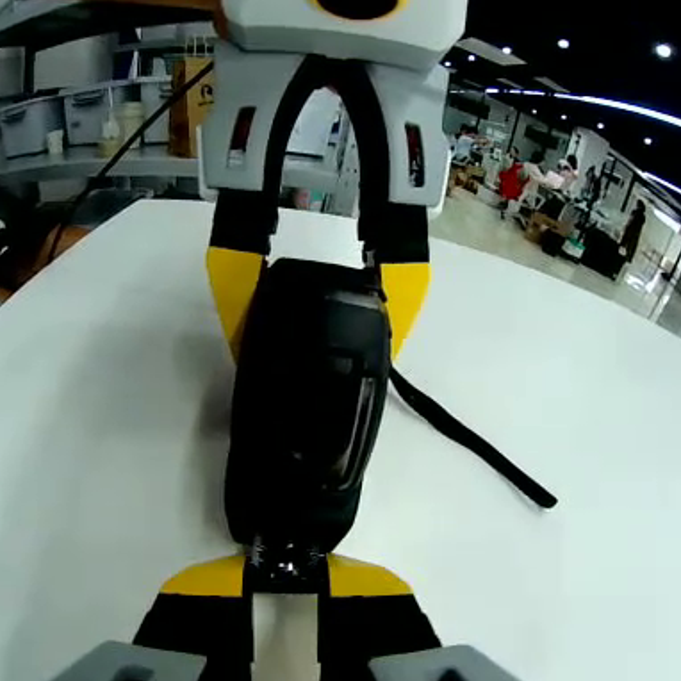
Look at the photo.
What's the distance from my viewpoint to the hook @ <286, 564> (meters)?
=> approximately 0.11 m
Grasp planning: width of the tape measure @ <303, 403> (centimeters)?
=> approximately 4 cm
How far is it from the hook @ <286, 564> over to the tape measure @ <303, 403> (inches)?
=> approximately 2 in
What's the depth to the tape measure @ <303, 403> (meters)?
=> approximately 0.10 m
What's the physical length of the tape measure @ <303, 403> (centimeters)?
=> approximately 9 cm
